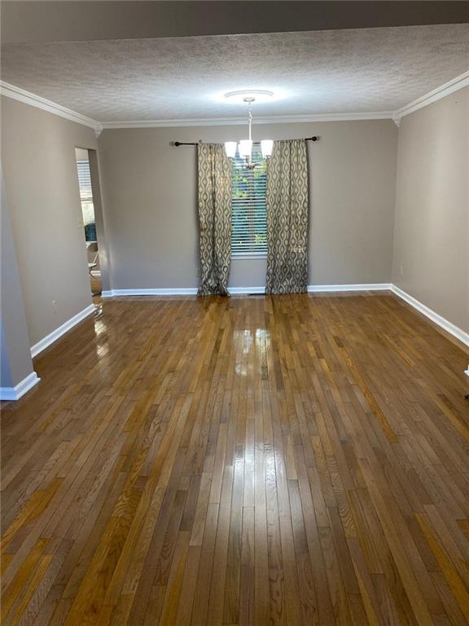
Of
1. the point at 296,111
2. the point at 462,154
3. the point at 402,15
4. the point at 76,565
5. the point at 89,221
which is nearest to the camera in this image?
the point at 76,565

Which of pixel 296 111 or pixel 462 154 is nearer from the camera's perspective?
pixel 462 154

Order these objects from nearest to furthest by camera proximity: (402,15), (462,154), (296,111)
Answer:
(402,15)
(462,154)
(296,111)

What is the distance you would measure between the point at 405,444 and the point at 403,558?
918mm

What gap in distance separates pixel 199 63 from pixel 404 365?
3014 mm

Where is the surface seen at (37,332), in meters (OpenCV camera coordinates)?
(-2.08, 0.21, 4.46)

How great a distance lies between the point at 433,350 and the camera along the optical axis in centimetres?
417

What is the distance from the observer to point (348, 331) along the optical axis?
4832 millimetres

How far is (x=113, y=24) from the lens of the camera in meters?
2.49

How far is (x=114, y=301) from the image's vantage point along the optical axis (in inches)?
257

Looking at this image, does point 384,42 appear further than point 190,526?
Yes

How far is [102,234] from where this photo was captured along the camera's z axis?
256 inches

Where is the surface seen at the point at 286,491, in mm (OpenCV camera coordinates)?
(279, 964, 2285)

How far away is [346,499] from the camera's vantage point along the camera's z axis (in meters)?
2.22

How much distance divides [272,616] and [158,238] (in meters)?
5.59

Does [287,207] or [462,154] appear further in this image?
[287,207]

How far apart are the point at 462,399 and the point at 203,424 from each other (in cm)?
196

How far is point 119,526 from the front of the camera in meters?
2.08

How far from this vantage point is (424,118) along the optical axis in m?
5.07

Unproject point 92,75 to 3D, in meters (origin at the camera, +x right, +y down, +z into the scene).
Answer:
(-1.12, -1.87, 3.35)

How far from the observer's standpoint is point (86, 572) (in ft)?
6.02

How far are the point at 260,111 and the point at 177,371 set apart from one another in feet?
11.9

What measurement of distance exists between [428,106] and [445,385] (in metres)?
3.36
